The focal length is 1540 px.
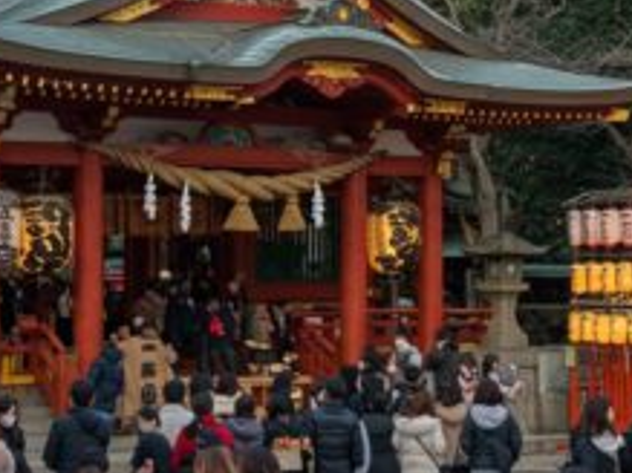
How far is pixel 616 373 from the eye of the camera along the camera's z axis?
2204 centimetres

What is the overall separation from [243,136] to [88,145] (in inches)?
100

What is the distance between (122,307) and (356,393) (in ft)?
34.8

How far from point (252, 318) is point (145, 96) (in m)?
4.46

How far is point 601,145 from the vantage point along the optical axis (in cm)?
2989

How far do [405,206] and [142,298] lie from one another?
3.97 m

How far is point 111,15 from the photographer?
1961 cm

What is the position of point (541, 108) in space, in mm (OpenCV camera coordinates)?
(3114, -1781, 21655)

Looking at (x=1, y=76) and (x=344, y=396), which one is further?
(x=1, y=76)

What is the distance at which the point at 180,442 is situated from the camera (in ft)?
35.3

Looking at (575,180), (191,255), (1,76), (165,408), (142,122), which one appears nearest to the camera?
(165,408)

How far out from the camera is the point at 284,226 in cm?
2156

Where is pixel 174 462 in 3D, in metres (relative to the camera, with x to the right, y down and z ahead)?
(-1.00, 1.59, 10.79)

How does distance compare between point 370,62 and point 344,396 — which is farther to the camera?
point 370,62

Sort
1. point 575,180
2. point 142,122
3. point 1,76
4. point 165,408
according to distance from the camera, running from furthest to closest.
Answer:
point 575,180 > point 142,122 > point 1,76 > point 165,408

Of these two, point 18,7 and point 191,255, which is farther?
point 191,255

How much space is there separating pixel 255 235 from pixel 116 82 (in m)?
6.17

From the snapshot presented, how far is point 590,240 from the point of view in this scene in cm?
2220

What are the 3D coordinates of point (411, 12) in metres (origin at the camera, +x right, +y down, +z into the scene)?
(1.36, -3.21, 22.34)

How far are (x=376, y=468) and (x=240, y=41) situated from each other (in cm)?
822

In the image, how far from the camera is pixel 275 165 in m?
20.8

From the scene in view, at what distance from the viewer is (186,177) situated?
1978 cm

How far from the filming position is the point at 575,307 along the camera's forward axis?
74.3ft
